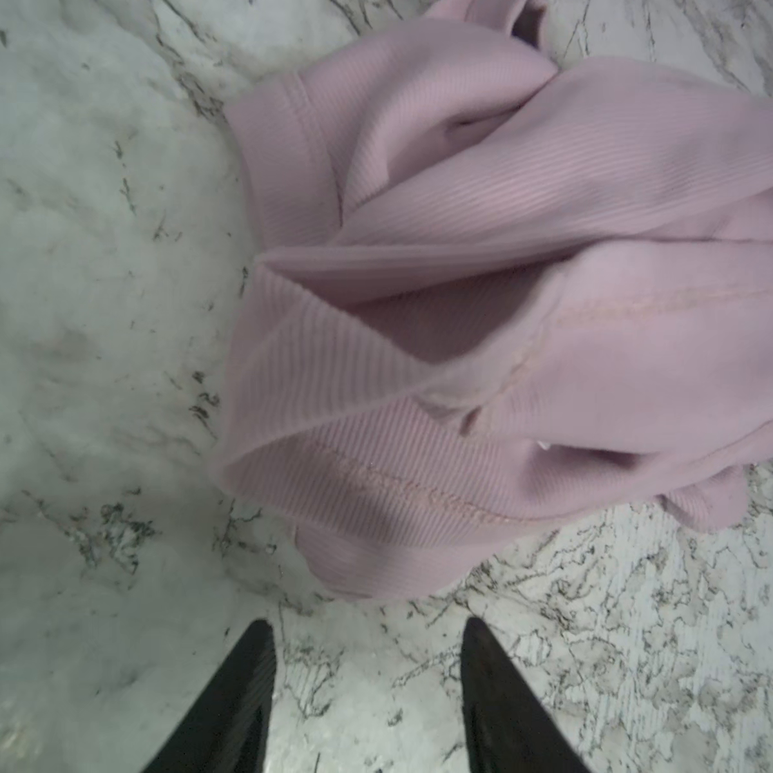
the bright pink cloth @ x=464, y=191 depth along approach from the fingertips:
2.1 in.
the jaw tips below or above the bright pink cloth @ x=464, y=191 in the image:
Below.
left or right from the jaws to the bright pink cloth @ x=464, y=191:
Right.
